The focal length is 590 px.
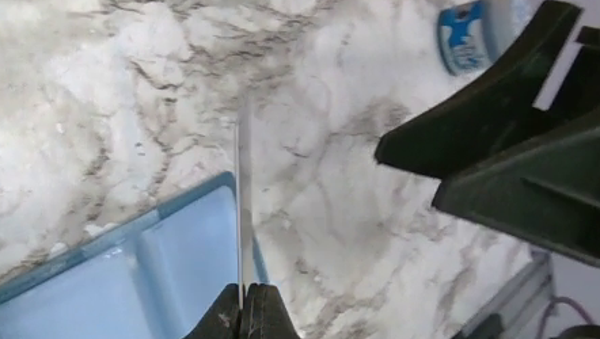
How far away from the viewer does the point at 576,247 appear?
0.244 metres

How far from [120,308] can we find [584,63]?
0.243 metres

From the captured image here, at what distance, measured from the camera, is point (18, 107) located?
0.724 feet

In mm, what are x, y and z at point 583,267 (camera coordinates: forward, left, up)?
(764, -365, -128)

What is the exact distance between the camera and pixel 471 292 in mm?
580

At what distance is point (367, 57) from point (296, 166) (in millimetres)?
131

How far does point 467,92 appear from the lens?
29.0cm

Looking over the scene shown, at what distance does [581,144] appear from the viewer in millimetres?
234

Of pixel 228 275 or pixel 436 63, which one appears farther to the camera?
pixel 436 63

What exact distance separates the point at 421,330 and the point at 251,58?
273 mm

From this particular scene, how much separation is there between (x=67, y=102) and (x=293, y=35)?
17.3 centimetres

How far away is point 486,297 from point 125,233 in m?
0.465

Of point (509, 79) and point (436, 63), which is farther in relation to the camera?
point (436, 63)

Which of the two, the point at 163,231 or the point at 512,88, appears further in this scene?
the point at 512,88

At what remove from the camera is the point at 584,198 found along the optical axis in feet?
0.783

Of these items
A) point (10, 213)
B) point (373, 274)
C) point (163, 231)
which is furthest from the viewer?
point (373, 274)

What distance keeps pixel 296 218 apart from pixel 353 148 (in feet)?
0.286

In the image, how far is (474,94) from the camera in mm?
288

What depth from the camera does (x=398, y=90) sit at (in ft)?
1.606

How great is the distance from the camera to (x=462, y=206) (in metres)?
0.230

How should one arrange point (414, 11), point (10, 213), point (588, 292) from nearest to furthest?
1. point (10, 213)
2. point (414, 11)
3. point (588, 292)

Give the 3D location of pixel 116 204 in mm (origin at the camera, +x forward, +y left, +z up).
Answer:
(252, 80, -15)

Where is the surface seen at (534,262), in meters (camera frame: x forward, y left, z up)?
(0.749, -0.297, -0.119)
